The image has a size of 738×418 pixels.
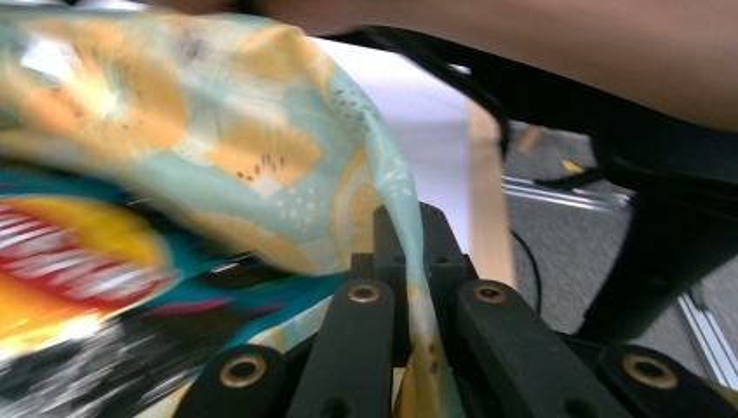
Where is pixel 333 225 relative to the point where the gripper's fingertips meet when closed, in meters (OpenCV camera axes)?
(-0.023, 0.000, 0.025)

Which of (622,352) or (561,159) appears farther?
(561,159)

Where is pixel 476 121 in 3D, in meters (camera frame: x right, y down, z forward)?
(0.084, -0.068, 0.292)

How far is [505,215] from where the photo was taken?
23.8 cm

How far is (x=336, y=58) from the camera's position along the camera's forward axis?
320 millimetres

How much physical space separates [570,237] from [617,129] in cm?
109.0

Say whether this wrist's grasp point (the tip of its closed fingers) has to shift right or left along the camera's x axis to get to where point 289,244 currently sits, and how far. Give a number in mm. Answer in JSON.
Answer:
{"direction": "left", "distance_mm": 41}

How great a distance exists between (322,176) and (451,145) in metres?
0.154

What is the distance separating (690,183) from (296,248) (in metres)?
0.255

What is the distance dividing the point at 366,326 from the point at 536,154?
5.026 ft

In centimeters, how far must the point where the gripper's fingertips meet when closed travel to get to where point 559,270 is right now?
118.9

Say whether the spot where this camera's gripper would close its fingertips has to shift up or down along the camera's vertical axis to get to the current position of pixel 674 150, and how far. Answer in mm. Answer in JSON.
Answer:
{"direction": "up", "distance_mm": 46}

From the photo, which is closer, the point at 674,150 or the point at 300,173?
the point at 300,173

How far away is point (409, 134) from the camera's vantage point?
267mm

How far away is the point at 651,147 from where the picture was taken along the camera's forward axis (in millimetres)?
255

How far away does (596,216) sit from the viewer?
1316 millimetres

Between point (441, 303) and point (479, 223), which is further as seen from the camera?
point (479, 223)

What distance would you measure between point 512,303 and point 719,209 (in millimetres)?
282

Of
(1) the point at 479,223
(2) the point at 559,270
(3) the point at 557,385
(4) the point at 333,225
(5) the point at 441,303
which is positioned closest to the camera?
(3) the point at 557,385

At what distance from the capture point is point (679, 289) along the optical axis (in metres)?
0.337

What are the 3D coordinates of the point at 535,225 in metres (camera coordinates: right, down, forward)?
(0.555, 0.057, 1.244)

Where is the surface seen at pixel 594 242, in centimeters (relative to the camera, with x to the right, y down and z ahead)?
(74.8, 11.4, 123.4)

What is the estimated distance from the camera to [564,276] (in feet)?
3.705

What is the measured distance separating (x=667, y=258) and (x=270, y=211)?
34.0 cm

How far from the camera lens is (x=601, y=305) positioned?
0.384 metres

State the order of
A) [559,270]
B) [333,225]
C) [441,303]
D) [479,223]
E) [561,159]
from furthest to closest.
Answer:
[561,159]
[559,270]
[479,223]
[333,225]
[441,303]

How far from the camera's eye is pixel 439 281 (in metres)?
0.079
